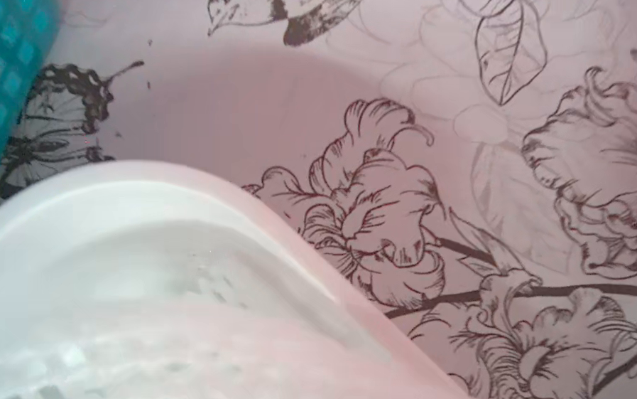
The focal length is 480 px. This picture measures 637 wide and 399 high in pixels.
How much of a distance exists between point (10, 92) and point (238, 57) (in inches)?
2.99

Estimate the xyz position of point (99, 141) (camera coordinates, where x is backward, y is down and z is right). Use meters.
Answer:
(-0.182, -0.018, -0.079)

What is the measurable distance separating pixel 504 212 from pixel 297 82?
0.09m

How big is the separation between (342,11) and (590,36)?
0.325 feet

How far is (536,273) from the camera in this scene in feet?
0.59

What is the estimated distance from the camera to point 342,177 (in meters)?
0.18

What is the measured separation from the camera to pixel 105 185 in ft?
0.38

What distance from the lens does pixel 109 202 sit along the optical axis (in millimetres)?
118

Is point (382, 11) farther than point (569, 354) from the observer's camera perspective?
Yes

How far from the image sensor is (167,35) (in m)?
0.19

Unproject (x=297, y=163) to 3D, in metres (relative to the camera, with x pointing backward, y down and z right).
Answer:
(-0.183, -0.011, -0.007)

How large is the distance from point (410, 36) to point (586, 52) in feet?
0.23

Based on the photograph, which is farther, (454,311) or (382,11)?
(382,11)

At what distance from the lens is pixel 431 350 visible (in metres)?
0.17

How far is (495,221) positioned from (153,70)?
0.14 meters

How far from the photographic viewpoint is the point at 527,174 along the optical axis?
7.34 inches

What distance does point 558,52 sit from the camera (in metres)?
0.20

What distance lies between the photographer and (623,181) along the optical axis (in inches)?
7.38

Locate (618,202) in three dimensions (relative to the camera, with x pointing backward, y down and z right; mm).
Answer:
(-186, 2, 117)

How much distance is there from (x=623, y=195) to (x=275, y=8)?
150 mm
